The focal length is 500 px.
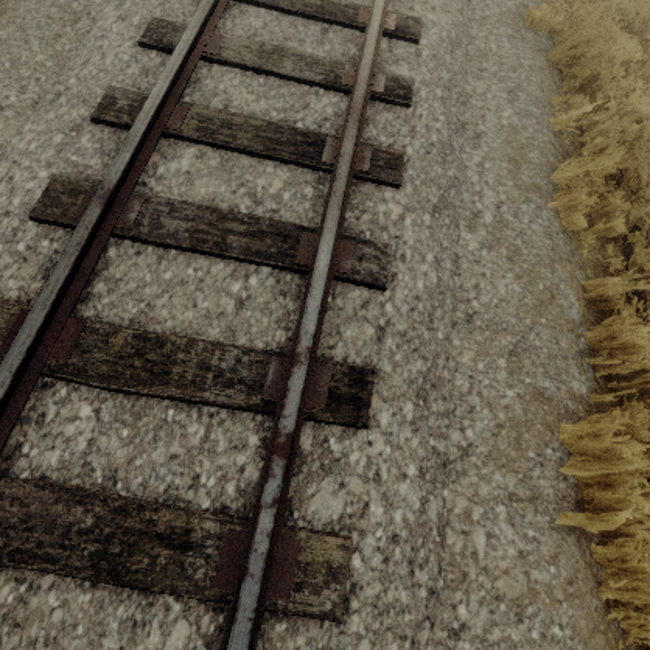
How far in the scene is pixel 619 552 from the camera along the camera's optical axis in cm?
311

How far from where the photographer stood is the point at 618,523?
2900 mm

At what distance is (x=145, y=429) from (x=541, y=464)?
251cm

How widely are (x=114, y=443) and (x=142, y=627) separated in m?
0.92

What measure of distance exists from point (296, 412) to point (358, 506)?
2.13 feet

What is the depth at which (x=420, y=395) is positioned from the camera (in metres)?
3.31

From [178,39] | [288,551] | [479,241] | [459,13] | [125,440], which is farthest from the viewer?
[459,13]

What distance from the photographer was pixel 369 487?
301cm

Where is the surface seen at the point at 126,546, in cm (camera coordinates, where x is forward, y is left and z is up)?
(276, 99, -111)

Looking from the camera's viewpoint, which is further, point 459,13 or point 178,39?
point 459,13

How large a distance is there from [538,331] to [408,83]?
2.61m

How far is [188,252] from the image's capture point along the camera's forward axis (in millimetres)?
3567

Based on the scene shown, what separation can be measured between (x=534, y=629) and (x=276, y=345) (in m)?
2.23

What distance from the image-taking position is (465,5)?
5406mm

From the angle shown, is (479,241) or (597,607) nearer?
(597,607)

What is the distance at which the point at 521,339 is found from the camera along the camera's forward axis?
3.66m

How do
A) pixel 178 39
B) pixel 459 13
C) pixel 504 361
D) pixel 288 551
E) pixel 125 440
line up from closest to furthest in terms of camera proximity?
1. pixel 288 551
2. pixel 125 440
3. pixel 504 361
4. pixel 178 39
5. pixel 459 13

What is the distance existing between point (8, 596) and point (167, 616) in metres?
0.76

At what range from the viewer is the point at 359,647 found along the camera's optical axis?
2.69 meters

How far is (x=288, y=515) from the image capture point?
2917mm

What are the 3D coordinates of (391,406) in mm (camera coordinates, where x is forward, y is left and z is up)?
(3221, -438, -510)

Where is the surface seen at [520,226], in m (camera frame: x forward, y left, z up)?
(4.12, -1.70, 0.86)

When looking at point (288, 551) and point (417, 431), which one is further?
point (417, 431)
